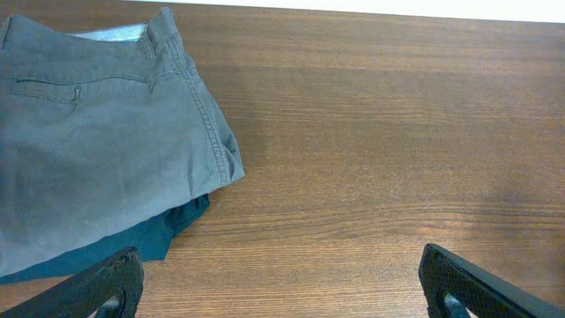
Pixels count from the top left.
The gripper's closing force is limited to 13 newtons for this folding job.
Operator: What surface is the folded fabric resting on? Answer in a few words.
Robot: A brown wooden surface
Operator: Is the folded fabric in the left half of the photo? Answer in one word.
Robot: Yes
Operator: please estimate depth for the shorts seen at (98, 142)
Use a full sentence.
Robot: In camera coordinates, the shorts seen at (98, 142) have a depth of 276 millimetres.
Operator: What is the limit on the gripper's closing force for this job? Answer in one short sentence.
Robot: The closing force is limited to 13 newtons.
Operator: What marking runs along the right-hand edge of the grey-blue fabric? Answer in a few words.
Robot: A line of stitching
